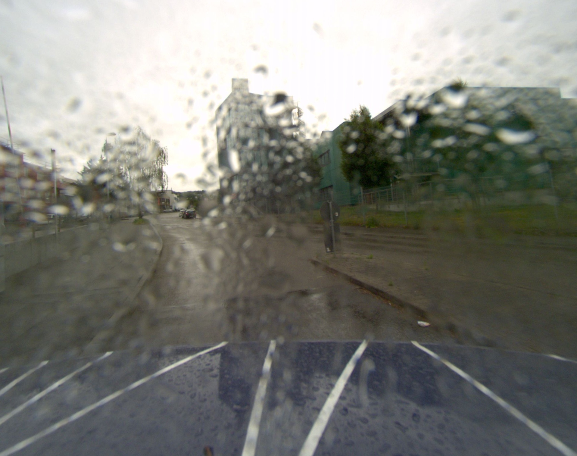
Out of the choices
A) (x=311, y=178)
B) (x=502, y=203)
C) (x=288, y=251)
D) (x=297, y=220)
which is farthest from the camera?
(x=311, y=178)

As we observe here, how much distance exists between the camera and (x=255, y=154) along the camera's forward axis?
47.1 meters

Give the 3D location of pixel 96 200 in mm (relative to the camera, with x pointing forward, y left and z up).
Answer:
(31316, 22996, 3302)

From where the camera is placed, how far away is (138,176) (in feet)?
124

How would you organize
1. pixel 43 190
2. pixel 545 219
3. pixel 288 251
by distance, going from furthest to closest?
pixel 43 190 → pixel 545 219 → pixel 288 251

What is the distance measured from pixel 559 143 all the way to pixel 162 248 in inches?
943

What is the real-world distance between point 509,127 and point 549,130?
313 cm

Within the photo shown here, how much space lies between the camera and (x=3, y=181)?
93.7 ft

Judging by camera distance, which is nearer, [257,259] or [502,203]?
[257,259]

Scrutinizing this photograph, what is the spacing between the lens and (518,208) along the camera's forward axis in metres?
15.6

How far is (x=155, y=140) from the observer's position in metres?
36.7

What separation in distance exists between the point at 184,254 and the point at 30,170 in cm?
4407

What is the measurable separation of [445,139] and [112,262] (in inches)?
576

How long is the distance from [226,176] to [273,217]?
28.3 m

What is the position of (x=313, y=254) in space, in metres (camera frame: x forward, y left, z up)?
(8.84, -0.76, -0.83)

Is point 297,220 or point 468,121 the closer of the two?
point 468,121

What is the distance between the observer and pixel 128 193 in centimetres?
3535

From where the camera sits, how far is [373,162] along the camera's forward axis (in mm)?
17400

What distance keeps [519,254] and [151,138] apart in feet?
142

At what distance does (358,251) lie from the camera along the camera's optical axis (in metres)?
9.24

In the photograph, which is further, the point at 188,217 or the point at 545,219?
the point at 188,217

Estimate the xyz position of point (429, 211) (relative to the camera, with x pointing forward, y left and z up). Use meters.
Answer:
(16.76, -8.32, 1.04)

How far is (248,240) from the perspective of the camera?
508 inches
